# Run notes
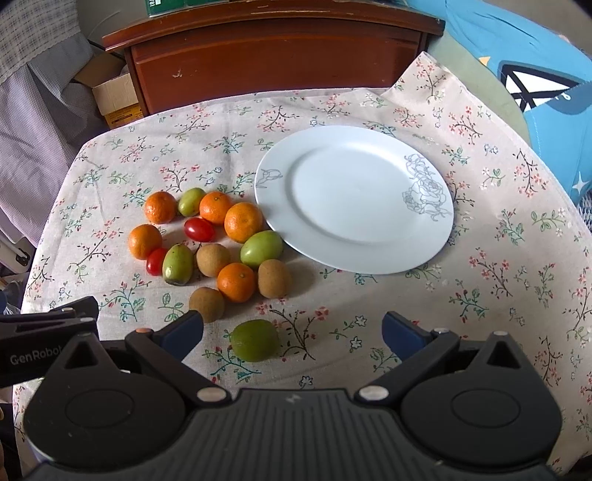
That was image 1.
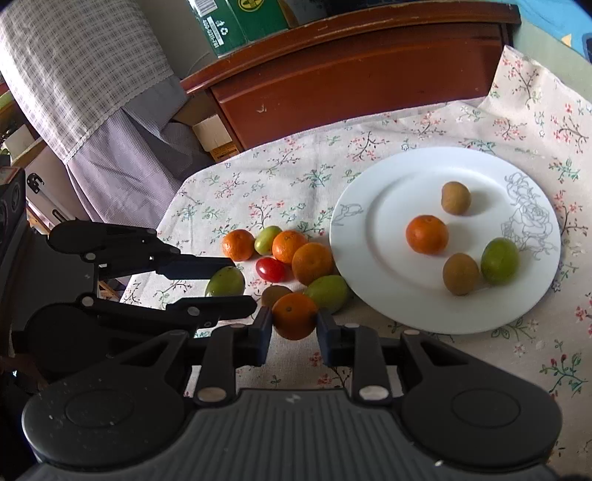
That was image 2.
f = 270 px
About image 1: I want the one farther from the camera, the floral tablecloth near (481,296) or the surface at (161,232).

The surface at (161,232) is the more distant one.

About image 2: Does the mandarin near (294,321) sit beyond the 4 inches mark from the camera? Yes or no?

Yes.

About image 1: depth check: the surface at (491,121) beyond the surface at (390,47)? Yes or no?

No.

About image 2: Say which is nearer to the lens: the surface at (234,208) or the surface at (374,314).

The surface at (374,314), by the look of it.

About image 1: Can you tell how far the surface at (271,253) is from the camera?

Looks like 8.4 inches.

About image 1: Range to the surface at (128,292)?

8.2 inches, roughly.

